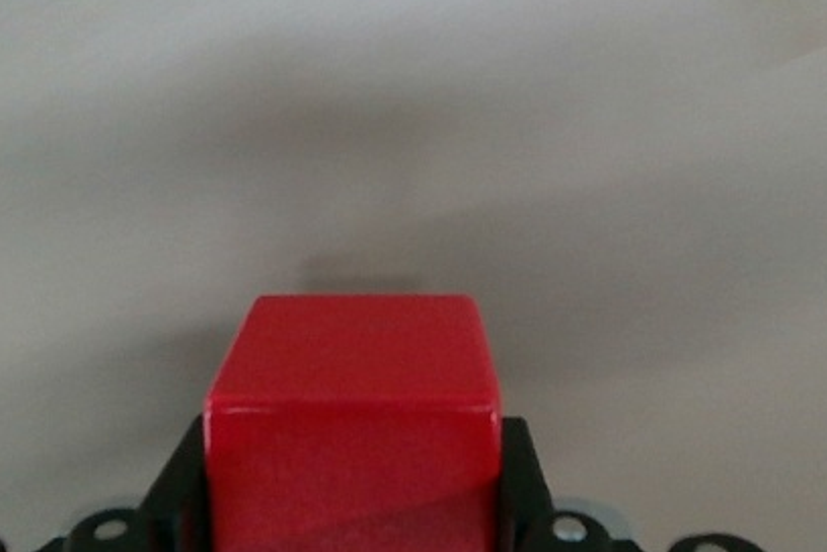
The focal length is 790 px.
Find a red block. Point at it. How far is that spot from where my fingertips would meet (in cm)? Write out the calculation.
Where the fingertips would meet: at (358, 458), depth ≈ 16.4 cm
Red block: at (353, 406), depth ≈ 12.9 cm
Forward = object depth - fingertip depth = 12.9 - 16.4 = -3.5 cm
Right of the fingertips ≈ 0.1 cm
Down from the fingertips ≈ -2.2 cm
Distance = sqrt(forward^2 + right^2 + down^2) = sqrt((-3.5)^2 + 0.1^2 + (-2.2)^2) = 4.1 cm
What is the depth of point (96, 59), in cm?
21.4
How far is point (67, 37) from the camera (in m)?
0.212
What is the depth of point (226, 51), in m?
0.216
